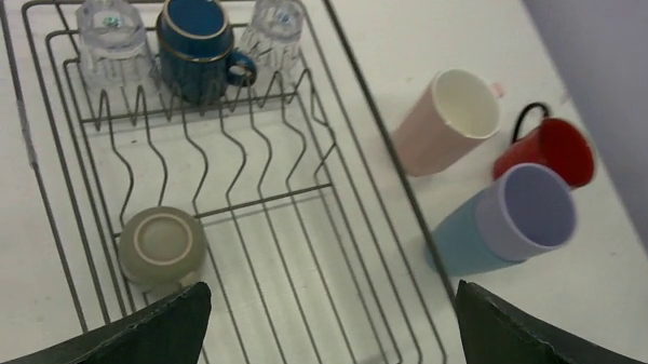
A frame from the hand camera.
Which word, right or left, makes 'the light blue cup at column 531, row 201 is not to the ___ of the gripper' false from the camera's view?
right

Nudging the blue mug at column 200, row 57 sideways with fingers on its right side in the camera's view: toward the gripper or away from the gripper?
away from the gripper

Sliding the camera sideways to centre the blue mug, which way should it move, left or right?
left

Nudging the light blue cup at column 531, row 201 sideways with fingers on its right side in the camera's view: toward the gripper or away from the gripper?
toward the gripper

